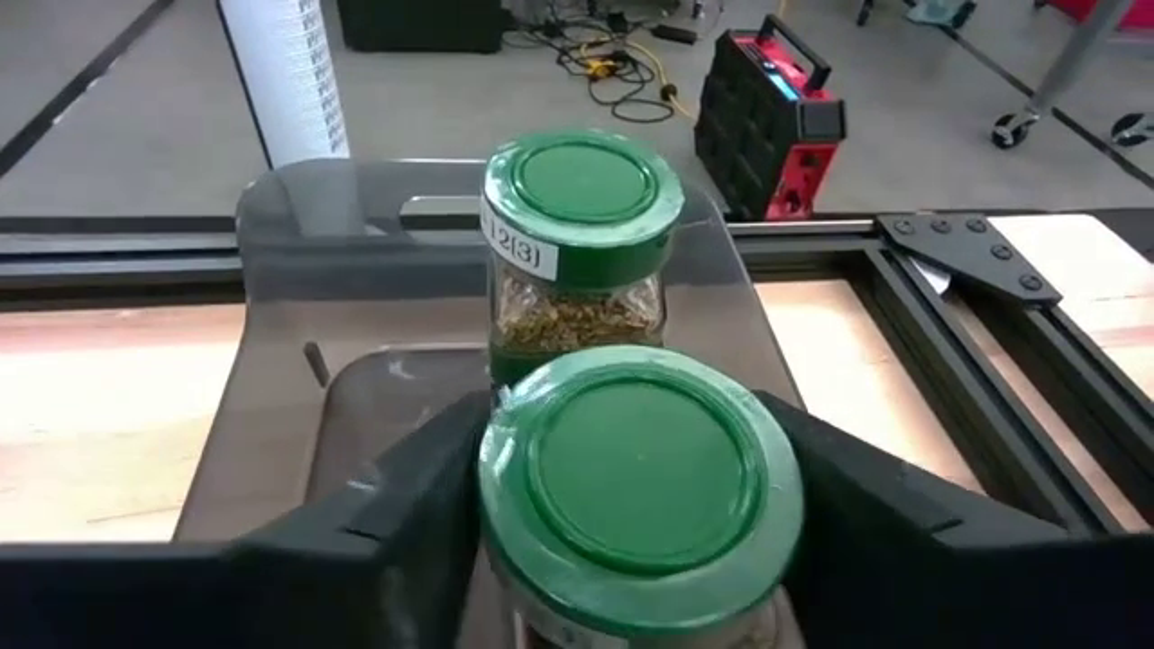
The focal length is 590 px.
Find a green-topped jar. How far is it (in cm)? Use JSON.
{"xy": [583, 199], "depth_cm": 12.8}
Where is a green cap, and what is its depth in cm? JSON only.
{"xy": [639, 466], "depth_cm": 8.0}
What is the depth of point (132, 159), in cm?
170.9
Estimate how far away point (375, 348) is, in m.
0.225
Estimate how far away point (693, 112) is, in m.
2.157
